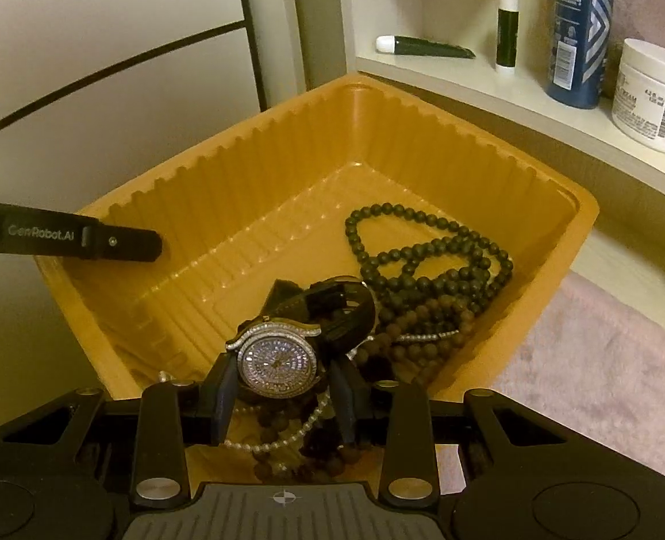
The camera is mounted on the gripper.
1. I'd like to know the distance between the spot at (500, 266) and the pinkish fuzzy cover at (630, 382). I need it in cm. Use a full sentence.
A straight line from the spot at (500, 266) to the pinkish fuzzy cover at (630, 382) would be 11.5 cm long.
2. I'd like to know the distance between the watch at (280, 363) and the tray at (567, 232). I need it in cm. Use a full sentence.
A straight line from the watch at (280, 363) to the tray at (567, 232) would be 18.0 cm long.
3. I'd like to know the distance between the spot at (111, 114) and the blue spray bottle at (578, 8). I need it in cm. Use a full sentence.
A straight line from the spot at (111, 114) to the blue spray bottle at (578, 8) would be 50.5 cm long.
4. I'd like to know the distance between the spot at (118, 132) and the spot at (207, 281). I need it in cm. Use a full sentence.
A straight line from the spot at (118, 132) to the spot at (207, 281) would be 32.0 cm long.
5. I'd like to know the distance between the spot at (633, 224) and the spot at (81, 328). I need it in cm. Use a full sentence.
A straight line from the spot at (633, 224) to the spot at (81, 328) would be 38.7 cm long.
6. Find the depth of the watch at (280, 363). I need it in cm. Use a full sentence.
The camera sees the watch at (280, 363) at a depth of 12.1 cm.
